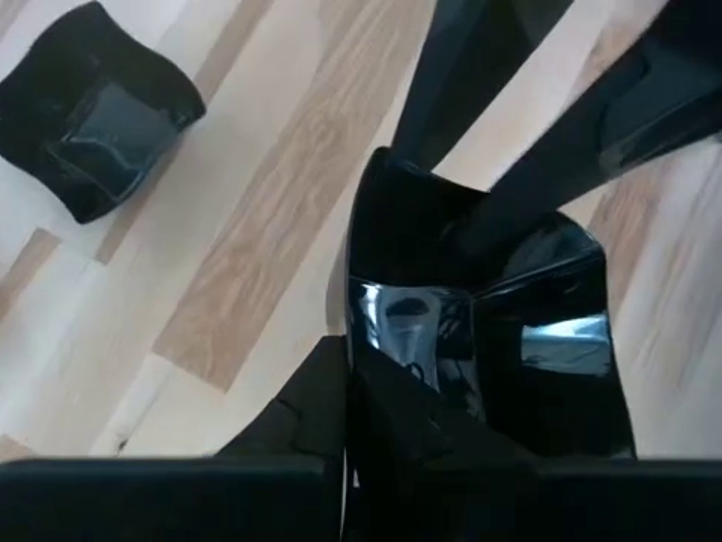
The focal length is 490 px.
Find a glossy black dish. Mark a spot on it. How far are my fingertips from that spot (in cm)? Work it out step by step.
Where the fingertips would meet: pixel (352, 361), depth ≈ 10.9 cm
Glossy black dish: pixel (89, 112), depth ≈ 26.8 cm
Ahead = object depth - fingertip depth = 26.8 - 10.9 = 15.9 cm
Right of the fingertips ≈ -13.0 cm
Down from the fingertips ≈ -11.0 cm
Distance = √(ahead² + right² + down²) = √(15.9² + (-13.0)² + (-11.0)²) = 23.3 cm
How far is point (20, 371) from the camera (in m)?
0.252
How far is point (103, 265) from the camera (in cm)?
26.1
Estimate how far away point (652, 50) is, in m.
0.088
